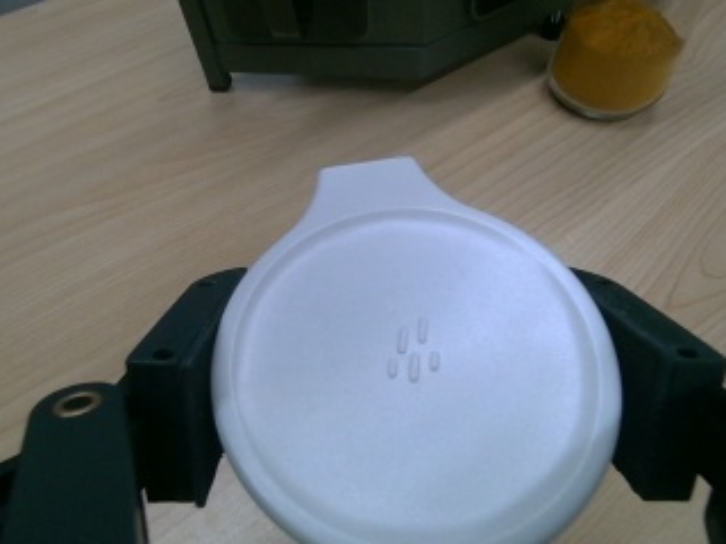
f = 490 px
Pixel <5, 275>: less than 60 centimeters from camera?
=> Yes
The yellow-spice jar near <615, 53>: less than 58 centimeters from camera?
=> Yes
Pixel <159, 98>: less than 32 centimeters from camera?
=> No
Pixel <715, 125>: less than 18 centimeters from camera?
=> No
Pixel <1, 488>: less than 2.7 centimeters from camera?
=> No
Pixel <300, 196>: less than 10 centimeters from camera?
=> No
